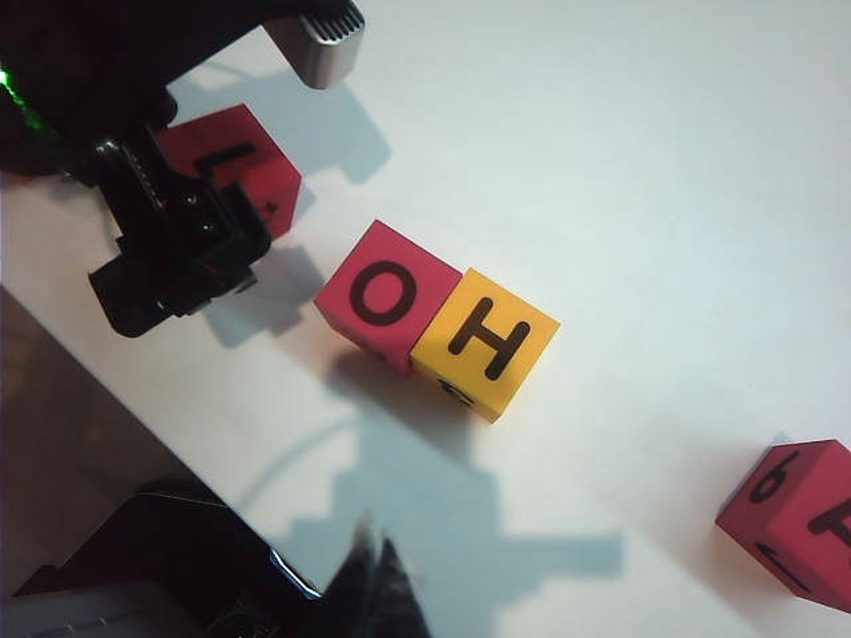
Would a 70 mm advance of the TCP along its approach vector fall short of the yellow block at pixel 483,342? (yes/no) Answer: Yes
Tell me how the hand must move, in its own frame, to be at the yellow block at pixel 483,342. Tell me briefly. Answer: Shift 2.8 cm right, 7.0 cm down and 16.4 cm forward.
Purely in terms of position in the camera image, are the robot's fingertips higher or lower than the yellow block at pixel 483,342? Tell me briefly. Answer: In the camera image, the robot's fingertips appear lower than the yellow block at pixel 483,342.
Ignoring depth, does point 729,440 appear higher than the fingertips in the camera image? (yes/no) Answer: Yes.
